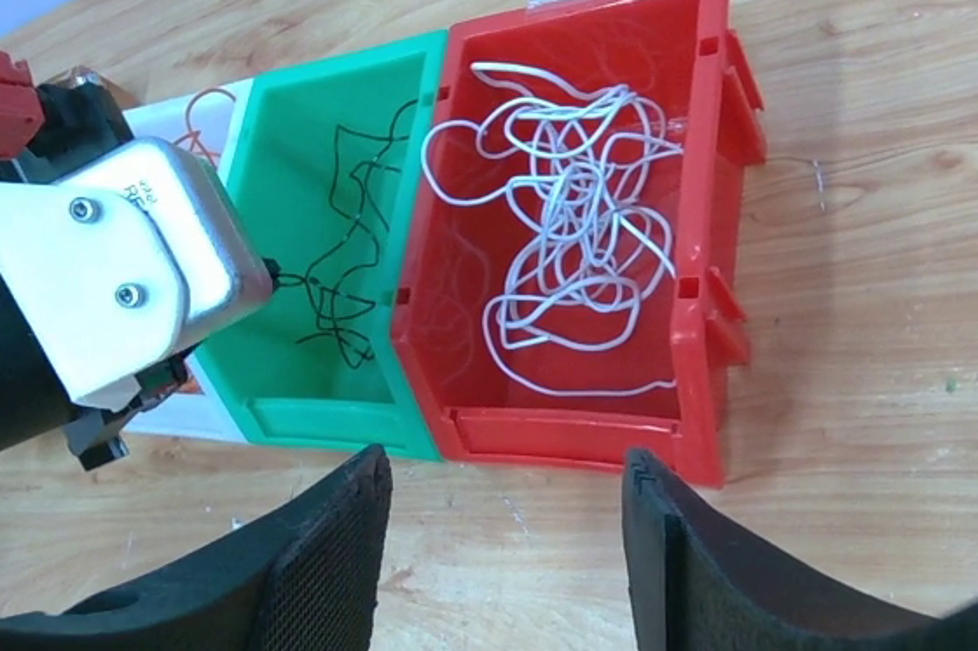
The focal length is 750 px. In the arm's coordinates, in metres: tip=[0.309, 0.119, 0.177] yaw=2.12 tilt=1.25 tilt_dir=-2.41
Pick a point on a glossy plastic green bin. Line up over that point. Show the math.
Glossy plastic green bin: at (315, 156)
Spot straight below the gripper: (724, 548)
Gap right in the picture ≈ -0.190 m
Gap up in the picture ≈ 0.209 m
Picture right, in the arm's axes = (cos(yaw), sin(yaw)) = (cos(2.12), sin(2.12)) = (-0.522, 0.853)
Picture up, in the arm's axes = (-sin(yaw), cos(yaw)) = (-0.853, -0.522)
Move = gap right × picture right + gap up × picture up = -0.190 × (-0.522, 0.853) + 0.209 × (-0.853, -0.522) = (-0.079, -0.271) m
Target = tip + move = (0.309, 0.119) + (-0.079, -0.271) = (0.230, -0.152) m
Length of the move = √((-0.079)² + (-0.271)²) = 0.282 m
Lined up to begin with (within 0.02 m)? 0.282 ≥ 0.02, so no
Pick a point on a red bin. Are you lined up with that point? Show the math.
Red bin: at (645, 39)
Spot straight below the gripper: (724, 548)
Gap right in the picture ≈ 0.001 m
Gap up in the picture ≈ 0.188 m
Picture right, in the arm's axes = (cos(yaw), sin(yaw)) = (cos(2.12), sin(2.12)) = (-0.522, 0.853)
Picture up, in the arm's axes = (-sin(yaw), cos(yaw)) = (-0.853, -0.522)
Move = gap right × picture right + gap up × picture up = 0.001 × (-0.522, 0.853) + 0.188 × (-0.853, -0.522) = (-0.161, -0.097) m
Target = tip + move = (0.309, 0.119) + (-0.161, -0.097) = (0.148, 0.022) m
Length of the move = √((-0.161)² + (-0.097)²) = 0.188 m
Lined up (within 0.02 m)? 0.188 ≥ 0.02, so no
